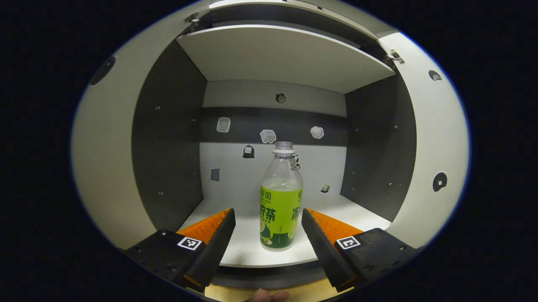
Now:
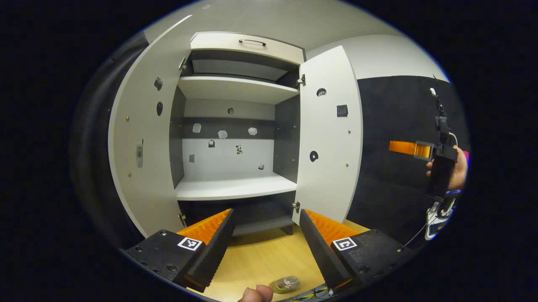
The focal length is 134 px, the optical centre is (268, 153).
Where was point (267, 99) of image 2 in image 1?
[336, 81]
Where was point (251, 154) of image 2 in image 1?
[312, 169]
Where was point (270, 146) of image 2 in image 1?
[340, 157]
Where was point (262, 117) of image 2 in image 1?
[330, 111]
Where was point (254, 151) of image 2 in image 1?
[317, 165]
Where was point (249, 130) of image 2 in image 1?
[313, 130]
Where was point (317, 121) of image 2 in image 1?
[438, 119]
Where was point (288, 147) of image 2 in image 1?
[382, 160]
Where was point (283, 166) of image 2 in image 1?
[365, 189]
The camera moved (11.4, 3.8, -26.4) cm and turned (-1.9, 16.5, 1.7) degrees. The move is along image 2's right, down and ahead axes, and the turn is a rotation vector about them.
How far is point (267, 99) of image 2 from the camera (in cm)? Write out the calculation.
Match in image 1: (336, 81)
Lens distortion: too large to triangulate
Estimated depth ≈ 61.9 cm
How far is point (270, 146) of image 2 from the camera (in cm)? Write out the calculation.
Match in image 1: (340, 157)
Lens distortion: too large to triangulate
Estimated depth ≈ 74.3 cm
